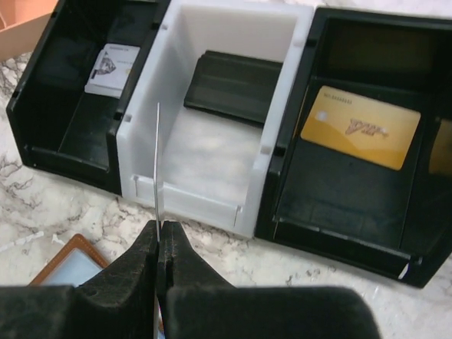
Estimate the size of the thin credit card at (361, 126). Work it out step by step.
True span ≈ 8.5 cm
Endpoints: (312, 110), (410, 142)
Span in the image = √((410 − 312)² + (142 − 110)²) = 103 px
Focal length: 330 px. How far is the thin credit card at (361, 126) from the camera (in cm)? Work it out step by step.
Distance = focal length × true span ÷ span in the image = 330 × 8.5 ÷ 103 = 27.2 cm
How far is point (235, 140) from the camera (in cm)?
32.1
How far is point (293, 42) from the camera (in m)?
0.251
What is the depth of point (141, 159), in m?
0.290
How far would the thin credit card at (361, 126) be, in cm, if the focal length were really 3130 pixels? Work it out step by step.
Distance = focal length × true span ÷ span in the image = 3130 × 8.5 ÷ 103 = 258.3 cm
